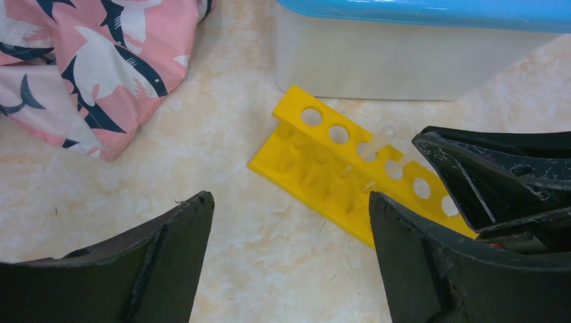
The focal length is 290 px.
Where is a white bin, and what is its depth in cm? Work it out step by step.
Pixel: (385, 50)
Edges: (277, 50), (533, 50)
Apparent span = 533 - 277 = 256 px
Real span: about 27.4 cm
Depth = focal length * real span / apparent span = 290 * 27.4 / 256 = 31.0 cm
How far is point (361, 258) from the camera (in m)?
0.34
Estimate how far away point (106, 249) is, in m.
0.08
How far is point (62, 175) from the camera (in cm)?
32.5
